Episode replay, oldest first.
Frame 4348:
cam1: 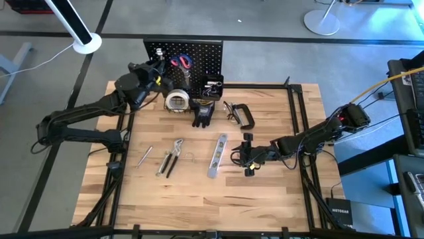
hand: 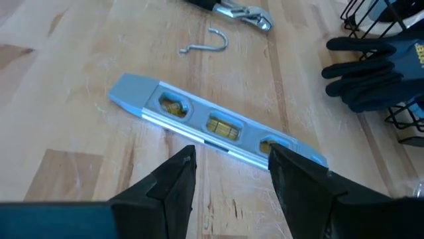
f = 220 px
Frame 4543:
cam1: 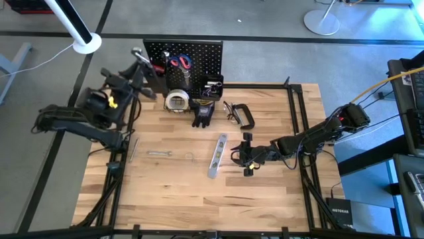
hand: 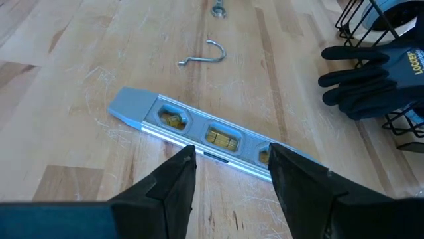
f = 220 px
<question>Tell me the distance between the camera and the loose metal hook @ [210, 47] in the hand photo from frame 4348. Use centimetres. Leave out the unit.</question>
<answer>28.1</answer>
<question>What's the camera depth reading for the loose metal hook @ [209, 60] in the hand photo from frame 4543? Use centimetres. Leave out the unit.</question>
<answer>28.7</answer>
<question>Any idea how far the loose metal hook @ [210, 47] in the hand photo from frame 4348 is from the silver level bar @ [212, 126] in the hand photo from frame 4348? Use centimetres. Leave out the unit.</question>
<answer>12.2</answer>
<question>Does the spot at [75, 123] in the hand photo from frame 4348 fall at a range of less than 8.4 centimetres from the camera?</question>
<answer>no</answer>
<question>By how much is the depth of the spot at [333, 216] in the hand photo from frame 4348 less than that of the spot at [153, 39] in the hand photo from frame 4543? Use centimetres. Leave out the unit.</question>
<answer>22.4</answer>
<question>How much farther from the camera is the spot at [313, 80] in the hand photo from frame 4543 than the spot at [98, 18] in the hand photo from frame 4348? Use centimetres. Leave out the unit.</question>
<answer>5.5</answer>
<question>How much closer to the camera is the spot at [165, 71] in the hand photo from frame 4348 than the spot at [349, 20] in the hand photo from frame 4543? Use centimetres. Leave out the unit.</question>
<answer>11.8</answer>
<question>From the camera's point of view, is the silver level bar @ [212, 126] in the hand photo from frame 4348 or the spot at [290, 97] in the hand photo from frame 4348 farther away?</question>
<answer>spot at [290, 97] in the hand photo from frame 4348</answer>
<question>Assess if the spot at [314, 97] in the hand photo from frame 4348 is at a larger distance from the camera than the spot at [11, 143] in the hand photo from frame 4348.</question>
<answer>yes</answer>
